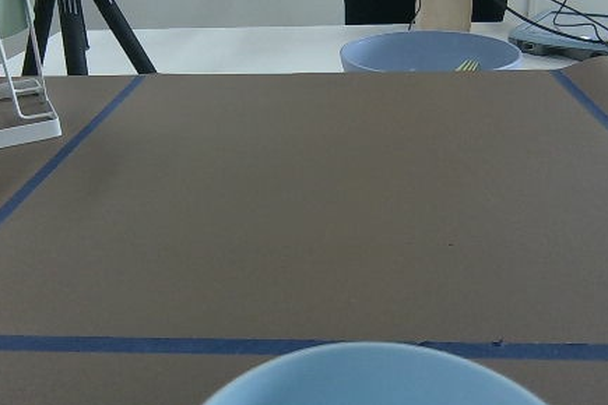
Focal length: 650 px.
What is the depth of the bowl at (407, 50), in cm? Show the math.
Real span ≈ 19.6 cm
Edges: (341, 52), (517, 49)
Span in the image = sqrt((517 - 341)^2 + (52 - 49)^2) = 176 px
Depth = focal length * real span / span in the image = 650 * 19.6 / 176 = 72.4 cm
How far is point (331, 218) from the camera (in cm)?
37.1
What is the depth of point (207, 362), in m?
0.27
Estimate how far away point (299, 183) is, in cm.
41.3
